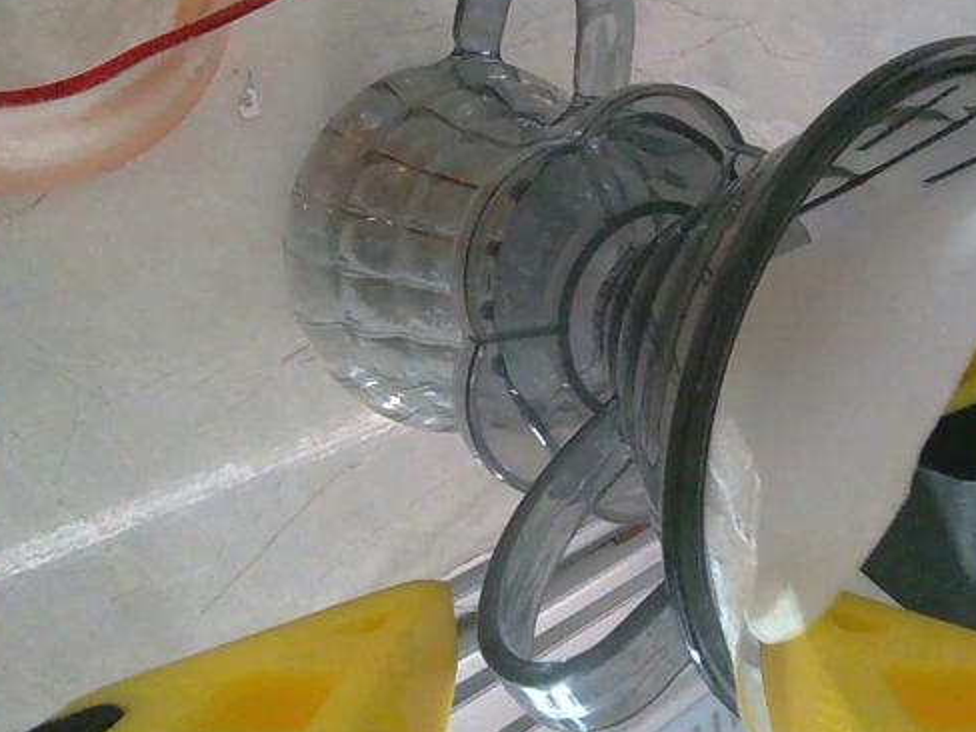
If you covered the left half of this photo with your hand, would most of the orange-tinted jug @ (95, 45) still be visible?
no
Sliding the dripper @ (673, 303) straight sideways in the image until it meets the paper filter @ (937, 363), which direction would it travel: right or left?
right
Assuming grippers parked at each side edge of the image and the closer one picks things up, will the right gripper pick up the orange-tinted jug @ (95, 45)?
no
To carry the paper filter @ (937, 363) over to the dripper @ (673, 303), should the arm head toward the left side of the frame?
yes
